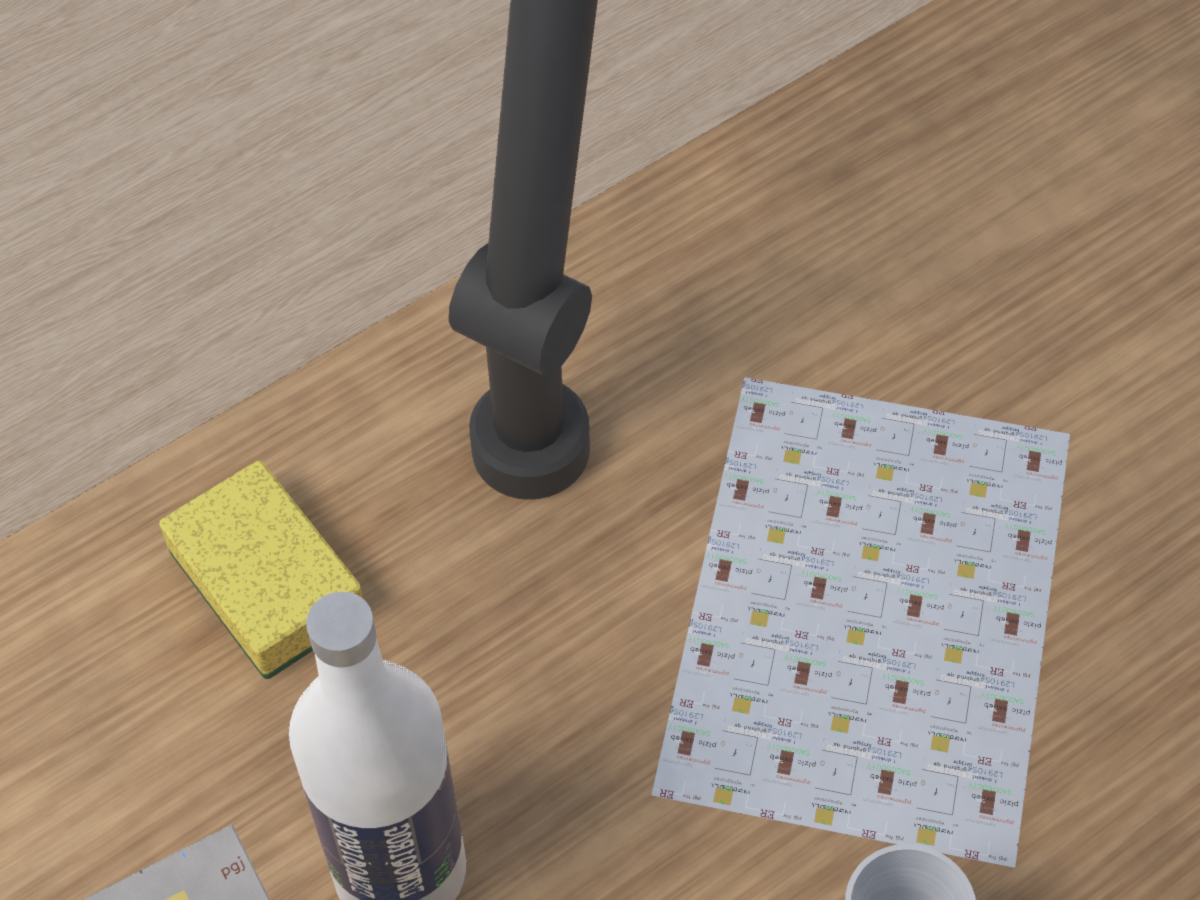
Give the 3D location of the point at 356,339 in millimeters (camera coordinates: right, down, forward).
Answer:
(-160, -73, 1442)

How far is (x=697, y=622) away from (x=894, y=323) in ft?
0.846

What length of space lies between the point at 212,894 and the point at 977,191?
747 millimetres

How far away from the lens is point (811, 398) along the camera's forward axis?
4.634 feet

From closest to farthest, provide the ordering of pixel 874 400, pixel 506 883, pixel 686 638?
pixel 506 883 < pixel 686 638 < pixel 874 400

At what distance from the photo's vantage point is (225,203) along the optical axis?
2429mm

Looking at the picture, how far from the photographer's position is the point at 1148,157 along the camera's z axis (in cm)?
151.4

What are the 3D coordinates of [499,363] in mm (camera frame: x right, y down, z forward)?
(-58, -50, 1279)

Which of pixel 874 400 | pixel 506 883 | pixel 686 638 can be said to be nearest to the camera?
pixel 506 883

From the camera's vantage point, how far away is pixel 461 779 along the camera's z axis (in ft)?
4.186

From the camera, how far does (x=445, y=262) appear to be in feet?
7.816

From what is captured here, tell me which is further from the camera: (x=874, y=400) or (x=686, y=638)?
(x=874, y=400)

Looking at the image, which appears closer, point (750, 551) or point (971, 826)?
point (971, 826)

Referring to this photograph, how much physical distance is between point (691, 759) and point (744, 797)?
1.51 inches

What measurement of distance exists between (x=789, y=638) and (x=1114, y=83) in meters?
0.503

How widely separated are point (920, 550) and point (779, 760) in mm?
168

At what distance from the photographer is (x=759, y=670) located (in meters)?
1.310

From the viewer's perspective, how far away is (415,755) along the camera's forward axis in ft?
3.510

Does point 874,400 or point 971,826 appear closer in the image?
point 971,826

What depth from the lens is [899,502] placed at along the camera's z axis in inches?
53.96

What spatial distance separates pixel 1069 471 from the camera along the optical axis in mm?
1381

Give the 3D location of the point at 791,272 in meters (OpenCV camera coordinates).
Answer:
(0.128, -0.118, 1.466)

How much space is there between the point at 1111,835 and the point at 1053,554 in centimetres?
18.4
